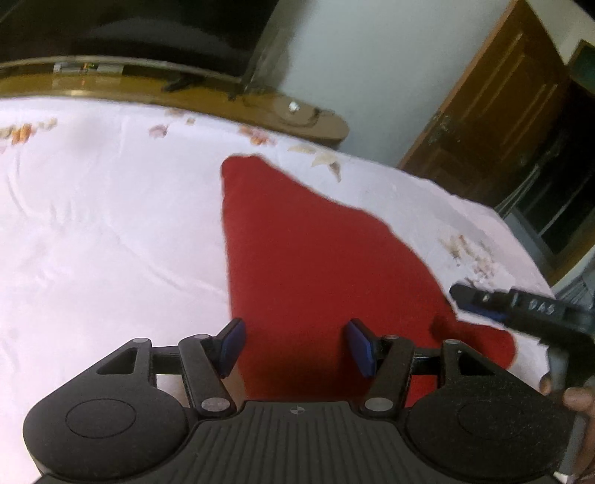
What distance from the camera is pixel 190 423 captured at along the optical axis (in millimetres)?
55

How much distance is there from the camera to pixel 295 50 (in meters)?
0.904

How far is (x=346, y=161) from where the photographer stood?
55.1cm

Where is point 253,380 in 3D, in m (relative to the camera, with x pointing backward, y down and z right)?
(-0.141, 0.067, -0.025)

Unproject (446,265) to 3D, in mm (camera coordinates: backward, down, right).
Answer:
(-459, 14, 270)

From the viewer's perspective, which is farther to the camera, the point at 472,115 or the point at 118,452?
the point at 472,115

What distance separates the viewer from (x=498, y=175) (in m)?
1.443

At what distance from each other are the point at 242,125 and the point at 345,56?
0.858 metres

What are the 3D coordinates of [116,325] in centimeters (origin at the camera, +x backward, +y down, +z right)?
(-15.9, 4.7, -12.7)

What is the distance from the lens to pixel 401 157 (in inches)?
56.91

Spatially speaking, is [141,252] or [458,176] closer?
[141,252]

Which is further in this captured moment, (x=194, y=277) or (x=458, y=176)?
(x=458, y=176)

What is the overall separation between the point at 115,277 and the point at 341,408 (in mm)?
197

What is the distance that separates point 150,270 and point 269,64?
954 millimetres

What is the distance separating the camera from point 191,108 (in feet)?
2.078

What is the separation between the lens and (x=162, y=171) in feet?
0.952

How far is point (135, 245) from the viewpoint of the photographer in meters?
0.212

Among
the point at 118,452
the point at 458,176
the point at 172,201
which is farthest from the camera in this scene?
the point at 458,176

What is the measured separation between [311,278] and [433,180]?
150.9 centimetres

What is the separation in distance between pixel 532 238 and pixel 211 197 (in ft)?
11.794

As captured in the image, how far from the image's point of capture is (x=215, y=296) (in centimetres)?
21.7

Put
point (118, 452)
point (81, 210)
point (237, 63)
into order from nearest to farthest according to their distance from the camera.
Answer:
point (118, 452) → point (81, 210) → point (237, 63)

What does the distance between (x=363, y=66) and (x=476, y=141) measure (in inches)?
30.25
